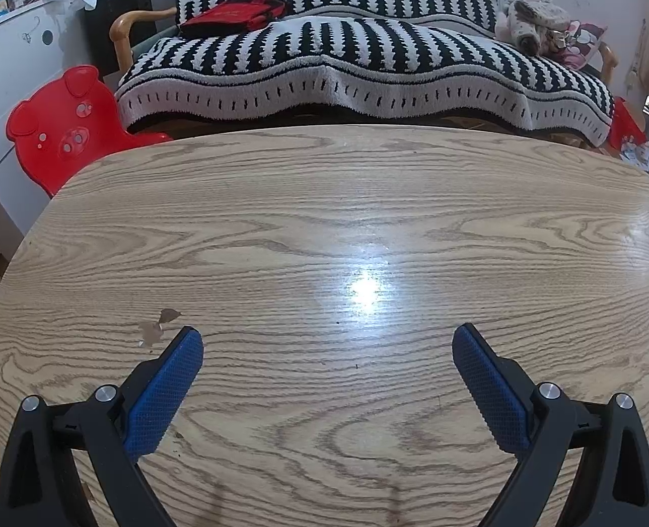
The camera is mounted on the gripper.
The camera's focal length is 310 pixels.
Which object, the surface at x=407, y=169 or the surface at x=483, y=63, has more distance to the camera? surface at x=483, y=63
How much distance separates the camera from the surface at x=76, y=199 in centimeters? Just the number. 32.7
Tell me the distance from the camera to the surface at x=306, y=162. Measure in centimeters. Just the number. 34.3
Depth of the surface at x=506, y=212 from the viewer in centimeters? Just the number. 29.0
